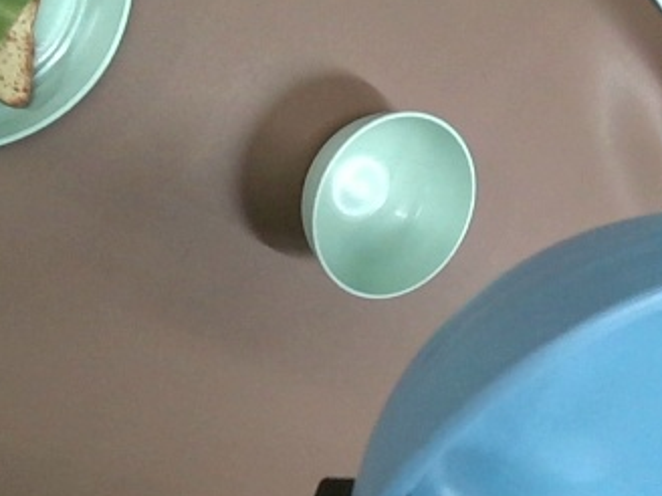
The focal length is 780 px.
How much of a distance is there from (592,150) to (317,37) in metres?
0.305

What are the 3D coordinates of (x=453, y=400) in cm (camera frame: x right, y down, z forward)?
(1.8, 2.2, 11.2)

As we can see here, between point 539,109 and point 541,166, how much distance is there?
51 mm

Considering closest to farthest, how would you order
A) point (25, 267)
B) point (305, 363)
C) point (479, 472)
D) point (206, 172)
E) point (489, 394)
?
point (489, 394) < point (479, 472) < point (25, 267) < point (206, 172) < point (305, 363)

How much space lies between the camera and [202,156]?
521 millimetres

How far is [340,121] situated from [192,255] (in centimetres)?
13.9

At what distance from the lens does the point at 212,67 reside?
1.652 feet

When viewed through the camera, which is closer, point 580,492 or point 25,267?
point 580,492

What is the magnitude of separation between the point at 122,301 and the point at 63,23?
0.179 m

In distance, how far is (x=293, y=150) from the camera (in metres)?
0.552

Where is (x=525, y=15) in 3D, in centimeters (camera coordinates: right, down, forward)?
(15.5, -18.5, 61.1)

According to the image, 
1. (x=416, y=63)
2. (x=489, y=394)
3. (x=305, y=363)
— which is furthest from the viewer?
(x=305, y=363)

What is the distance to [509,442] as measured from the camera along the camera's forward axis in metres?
0.178

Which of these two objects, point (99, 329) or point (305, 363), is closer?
point (99, 329)

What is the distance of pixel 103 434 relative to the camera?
0.555 m

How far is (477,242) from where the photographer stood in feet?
2.194

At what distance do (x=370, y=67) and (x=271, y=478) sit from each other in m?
0.338

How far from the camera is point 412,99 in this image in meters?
0.585

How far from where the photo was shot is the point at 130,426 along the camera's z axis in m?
0.564

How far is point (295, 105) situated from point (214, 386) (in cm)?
21.3

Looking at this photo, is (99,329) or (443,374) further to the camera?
(99,329)

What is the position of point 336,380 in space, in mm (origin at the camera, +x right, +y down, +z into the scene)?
(6, 108, 643)

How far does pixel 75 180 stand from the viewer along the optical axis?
1.596ft
